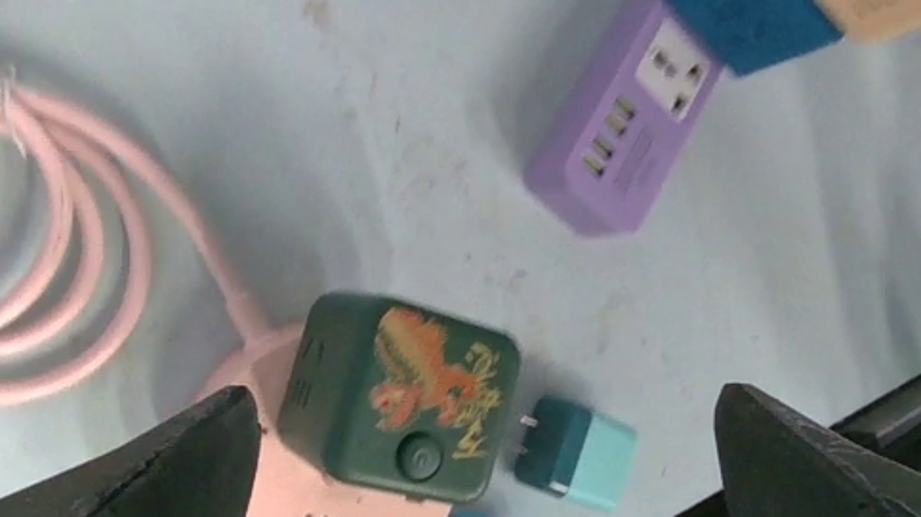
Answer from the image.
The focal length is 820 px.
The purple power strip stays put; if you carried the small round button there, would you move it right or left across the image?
right

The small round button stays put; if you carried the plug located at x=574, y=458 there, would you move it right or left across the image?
left

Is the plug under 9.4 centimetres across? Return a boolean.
true

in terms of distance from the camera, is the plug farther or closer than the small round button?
farther

